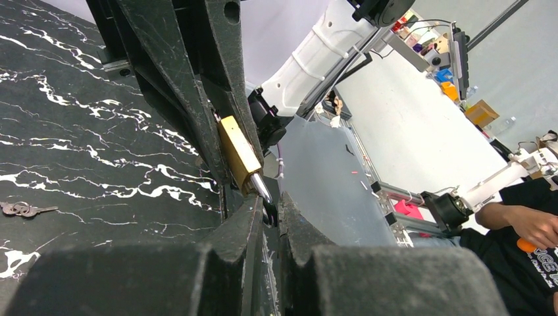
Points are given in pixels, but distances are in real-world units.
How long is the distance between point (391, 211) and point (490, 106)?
6.270 ft

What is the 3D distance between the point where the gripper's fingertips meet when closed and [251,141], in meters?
0.03

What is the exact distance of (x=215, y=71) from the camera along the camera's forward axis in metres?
0.14

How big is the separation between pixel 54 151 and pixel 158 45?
0.35 m

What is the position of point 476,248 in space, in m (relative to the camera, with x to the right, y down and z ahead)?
(0.680, 0.294, 0.942)

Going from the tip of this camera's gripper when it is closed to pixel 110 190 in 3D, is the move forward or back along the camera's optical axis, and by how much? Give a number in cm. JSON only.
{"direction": "forward", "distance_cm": 23.8}

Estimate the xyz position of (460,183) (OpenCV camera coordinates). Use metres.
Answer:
(1.389, 0.168, 2.099)

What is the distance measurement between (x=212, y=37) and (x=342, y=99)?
3300 mm

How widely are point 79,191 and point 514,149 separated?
2.57m

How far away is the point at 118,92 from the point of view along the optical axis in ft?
1.65

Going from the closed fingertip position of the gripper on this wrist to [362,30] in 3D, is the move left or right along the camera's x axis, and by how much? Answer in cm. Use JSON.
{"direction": "right", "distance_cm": 12.8}

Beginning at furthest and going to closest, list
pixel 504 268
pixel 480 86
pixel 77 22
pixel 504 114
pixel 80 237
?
pixel 480 86
pixel 504 114
pixel 504 268
pixel 77 22
pixel 80 237

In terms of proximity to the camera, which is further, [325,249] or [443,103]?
[443,103]

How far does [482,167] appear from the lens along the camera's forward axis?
2.02 meters

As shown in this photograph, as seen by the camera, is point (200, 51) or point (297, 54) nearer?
point (200, 51)

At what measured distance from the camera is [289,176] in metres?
0.65

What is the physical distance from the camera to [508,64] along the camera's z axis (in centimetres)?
218.2

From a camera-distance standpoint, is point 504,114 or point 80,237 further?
point 504,114

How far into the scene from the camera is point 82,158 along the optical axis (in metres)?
0.39

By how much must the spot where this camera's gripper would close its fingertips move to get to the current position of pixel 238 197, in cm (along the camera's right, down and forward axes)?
(-6.2, 4.8, 36.8)

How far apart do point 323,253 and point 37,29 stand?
2.148 ft

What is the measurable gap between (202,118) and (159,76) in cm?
3.6

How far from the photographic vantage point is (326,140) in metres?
0.88

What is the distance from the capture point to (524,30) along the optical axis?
2166 mm

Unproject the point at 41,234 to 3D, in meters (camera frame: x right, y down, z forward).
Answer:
(-0.257, 0.082, 0.311)

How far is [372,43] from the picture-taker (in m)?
0.75

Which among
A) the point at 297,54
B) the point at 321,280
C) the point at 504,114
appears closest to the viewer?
the point at 321,280
